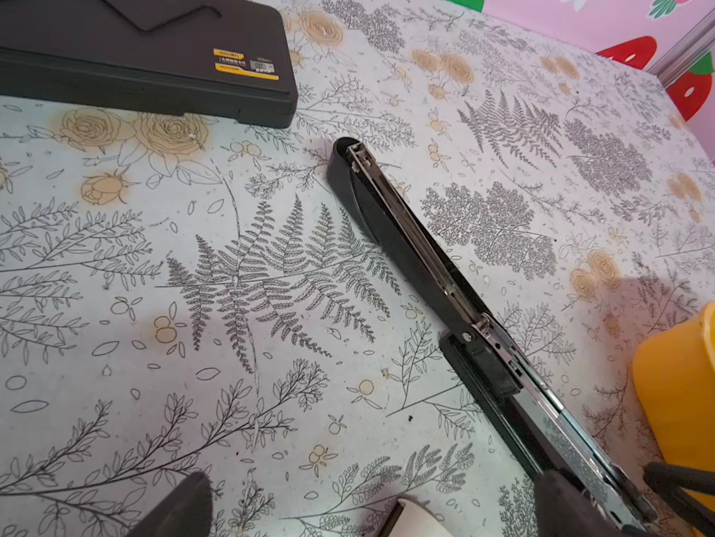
From the hand's current position, the stapler at column 413, row 238 is to the right.
The alignment correction needed for the black case at column 86, row 40 in the gripper's frame is 15.6 cm to the left and 10.4 cm up.
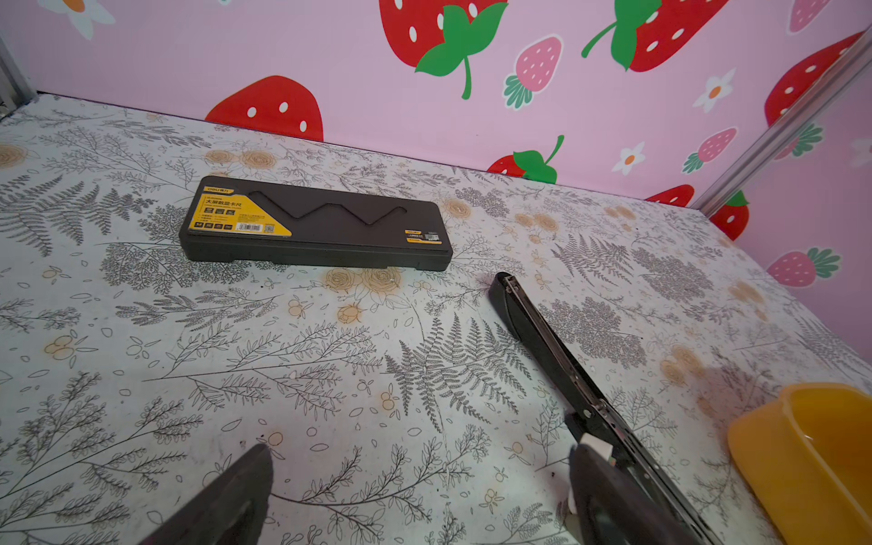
From the hand's current position, the stapler at column 557, row 359 is to the right.
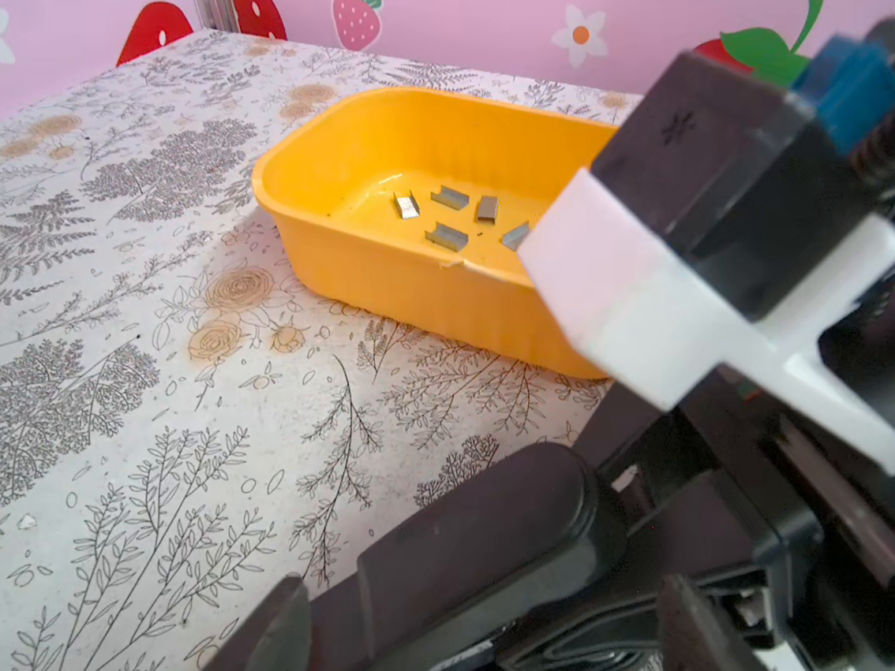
From the hand's current position, the yellow tray at column 377, row 270 is to the left.
